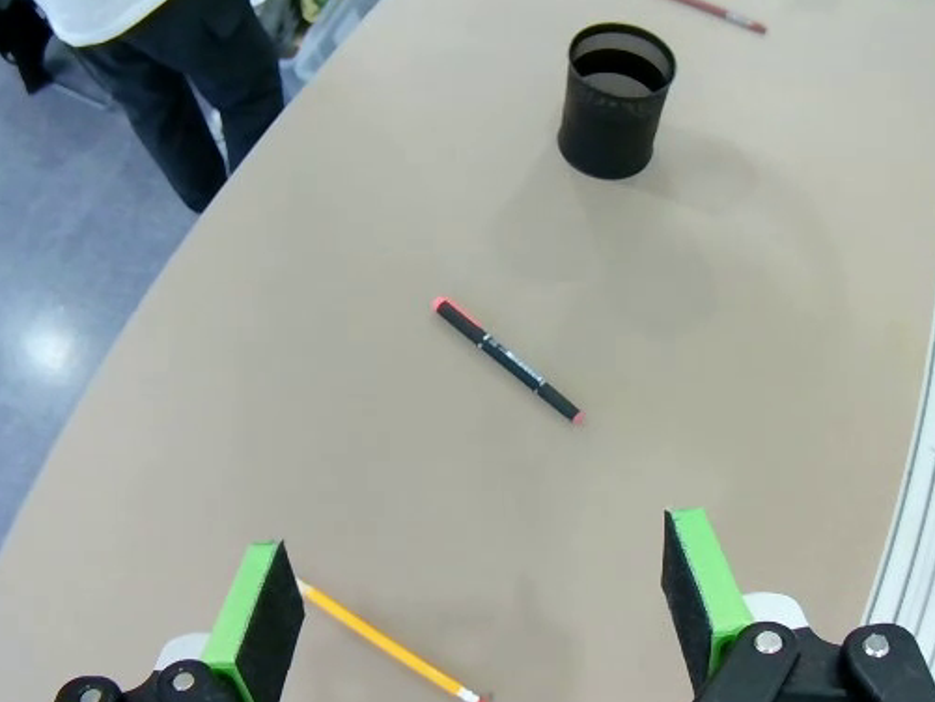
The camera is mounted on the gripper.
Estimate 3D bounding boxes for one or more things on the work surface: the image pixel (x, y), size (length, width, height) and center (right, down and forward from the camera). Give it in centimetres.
- black cup: [620, 77], [9.3, 8.1, 9.7], [11.8, -19.7, 51.1] cm

